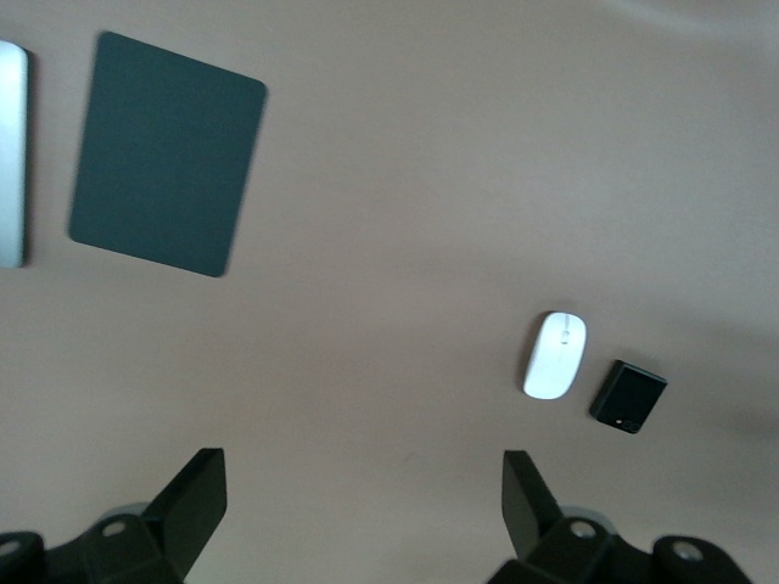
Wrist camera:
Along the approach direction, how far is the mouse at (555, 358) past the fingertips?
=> About 39.8 cm, forward only.
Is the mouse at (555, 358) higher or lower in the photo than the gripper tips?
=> The mouse at (555, 358) is higher in the photo.
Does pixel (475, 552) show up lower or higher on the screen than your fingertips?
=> Pixel (475, 552) is lower in the shot.
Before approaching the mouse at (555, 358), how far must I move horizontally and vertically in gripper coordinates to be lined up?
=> It's 20.4 cm to the right and 4.6 cm down in the gripper's frame.
